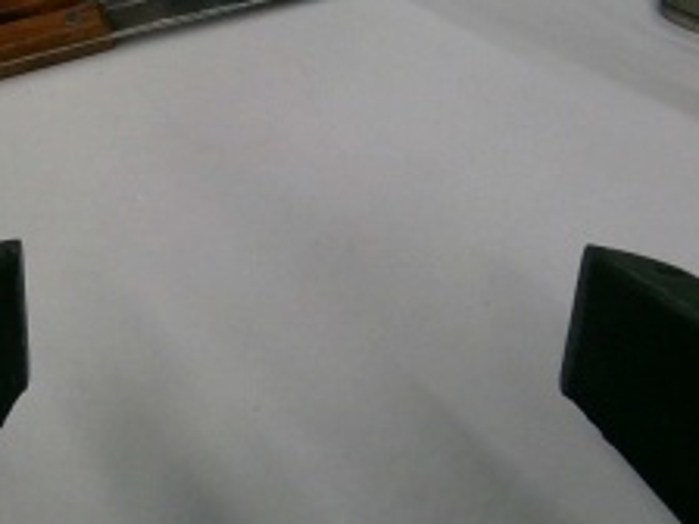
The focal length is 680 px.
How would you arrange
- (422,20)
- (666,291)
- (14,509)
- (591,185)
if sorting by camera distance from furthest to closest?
(422,20), (591,185), (14,509), (666,291)

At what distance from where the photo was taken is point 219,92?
17.3 centimetres

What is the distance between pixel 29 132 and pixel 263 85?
63 mm

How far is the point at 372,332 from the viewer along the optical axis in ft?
0.438

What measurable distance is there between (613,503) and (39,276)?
0.115m

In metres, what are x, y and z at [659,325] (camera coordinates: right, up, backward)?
(0.034, -0.007, -0.084)

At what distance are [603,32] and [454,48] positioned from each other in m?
0.039

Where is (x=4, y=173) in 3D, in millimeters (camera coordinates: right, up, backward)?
(-85, 22, -156)

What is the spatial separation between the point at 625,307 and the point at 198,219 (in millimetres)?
90

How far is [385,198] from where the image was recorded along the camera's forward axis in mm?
153

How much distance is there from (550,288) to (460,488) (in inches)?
1.75

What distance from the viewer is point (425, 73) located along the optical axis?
178mm

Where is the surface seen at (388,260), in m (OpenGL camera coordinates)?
(0.007, 0.000, -0.143)

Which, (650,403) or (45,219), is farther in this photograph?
(45,219)

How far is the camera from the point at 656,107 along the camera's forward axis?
17.2 cm

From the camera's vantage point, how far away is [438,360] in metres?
0.131

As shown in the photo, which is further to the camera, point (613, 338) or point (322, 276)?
point (322, 276)

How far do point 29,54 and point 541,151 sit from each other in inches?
5.36

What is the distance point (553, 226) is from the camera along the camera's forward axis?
15.0cm

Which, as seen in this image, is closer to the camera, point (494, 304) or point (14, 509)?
point (14, 509)

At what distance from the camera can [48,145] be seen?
162 mm

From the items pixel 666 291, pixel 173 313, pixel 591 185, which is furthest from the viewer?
pixel 591 185

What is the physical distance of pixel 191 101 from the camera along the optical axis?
0.171m
